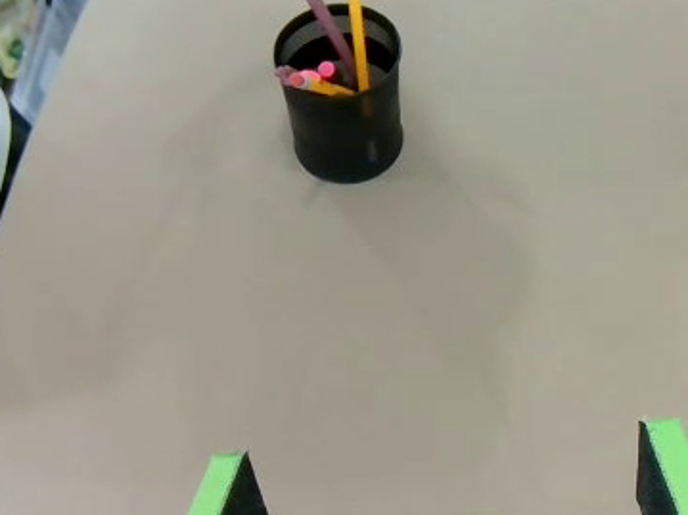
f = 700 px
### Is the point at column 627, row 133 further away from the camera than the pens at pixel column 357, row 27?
Yes.

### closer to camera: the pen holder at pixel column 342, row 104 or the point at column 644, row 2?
The pen holder at pixel column 342, row 104.

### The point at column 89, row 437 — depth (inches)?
Approximately 17 in.

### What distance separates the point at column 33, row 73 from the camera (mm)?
Approximately 1643 mm.

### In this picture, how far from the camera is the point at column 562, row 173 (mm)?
Approximately 493 mm.

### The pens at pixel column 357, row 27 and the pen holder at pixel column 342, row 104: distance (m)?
Approximately 0.05 m.

